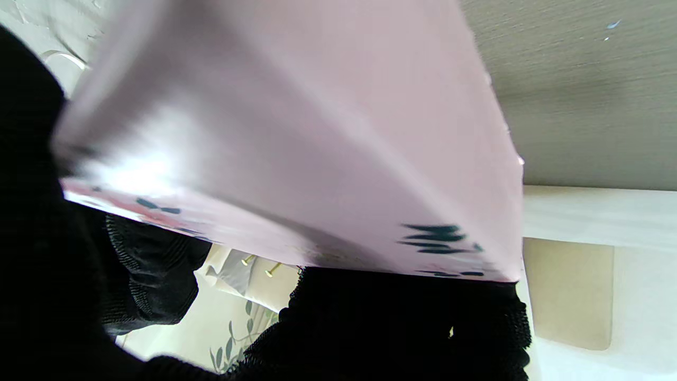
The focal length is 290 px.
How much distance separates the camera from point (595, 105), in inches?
8.0 in
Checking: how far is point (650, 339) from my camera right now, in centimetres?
27.1 cm
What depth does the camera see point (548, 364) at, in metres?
0.311 m
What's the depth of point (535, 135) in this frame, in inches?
10.5 in
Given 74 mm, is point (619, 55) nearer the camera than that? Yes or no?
no
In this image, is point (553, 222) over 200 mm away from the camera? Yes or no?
yes
